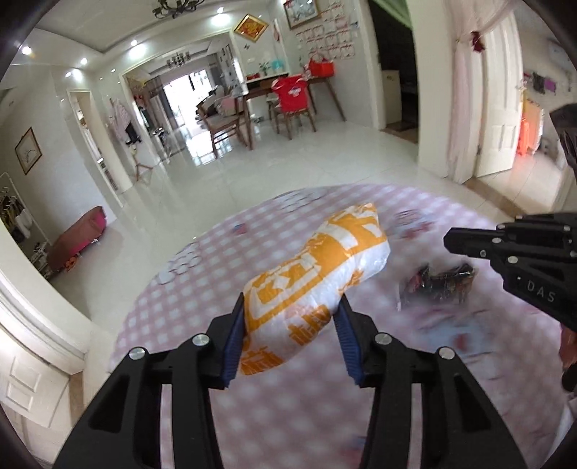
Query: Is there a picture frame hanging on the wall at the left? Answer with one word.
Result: Yes
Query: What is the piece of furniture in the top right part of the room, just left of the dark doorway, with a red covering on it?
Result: It is a chair with a red covering, standing by a table.
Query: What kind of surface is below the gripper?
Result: A checkered cloth
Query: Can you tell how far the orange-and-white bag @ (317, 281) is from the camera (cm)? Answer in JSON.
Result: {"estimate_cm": 10.3}
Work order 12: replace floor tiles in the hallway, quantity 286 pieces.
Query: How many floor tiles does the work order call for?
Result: The work order calls for 286 floor tiles.
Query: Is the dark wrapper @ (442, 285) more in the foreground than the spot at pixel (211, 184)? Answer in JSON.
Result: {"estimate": true}
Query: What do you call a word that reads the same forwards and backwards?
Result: A palindrome
